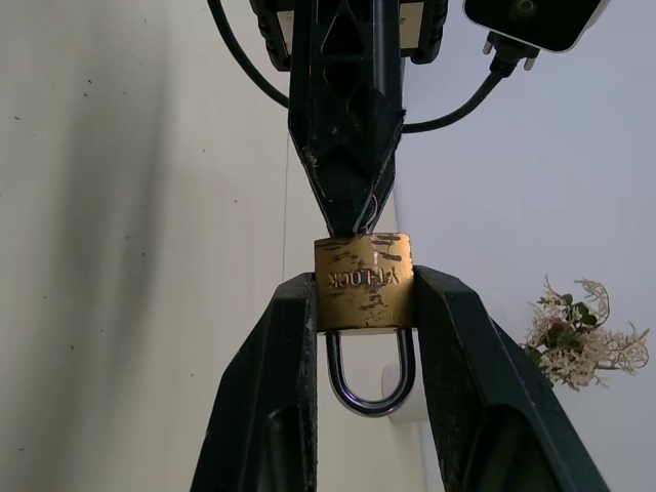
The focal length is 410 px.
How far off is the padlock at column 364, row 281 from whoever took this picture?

The padlock at column 364, row 281 sits about 9.2 cm away.

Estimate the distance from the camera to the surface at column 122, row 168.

It's roughly 22.6 cm from the lens.

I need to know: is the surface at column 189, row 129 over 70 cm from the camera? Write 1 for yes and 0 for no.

0

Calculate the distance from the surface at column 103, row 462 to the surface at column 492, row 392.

18.2 cm or so.

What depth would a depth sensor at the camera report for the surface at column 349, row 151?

9.4 cm or so.

